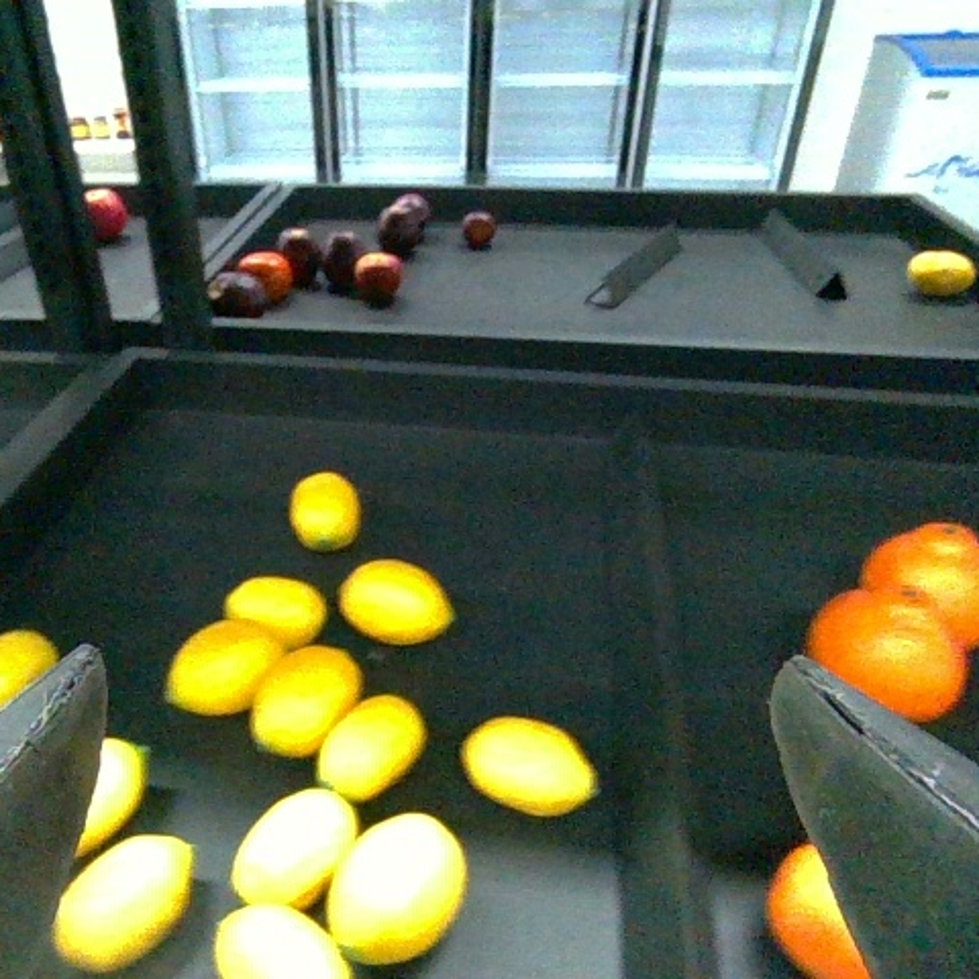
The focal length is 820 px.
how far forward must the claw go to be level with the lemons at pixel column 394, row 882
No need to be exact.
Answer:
193 millimeters
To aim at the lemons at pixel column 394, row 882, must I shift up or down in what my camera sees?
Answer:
down
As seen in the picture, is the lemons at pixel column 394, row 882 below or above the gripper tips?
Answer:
below
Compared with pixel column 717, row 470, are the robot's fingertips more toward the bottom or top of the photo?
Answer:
bottom
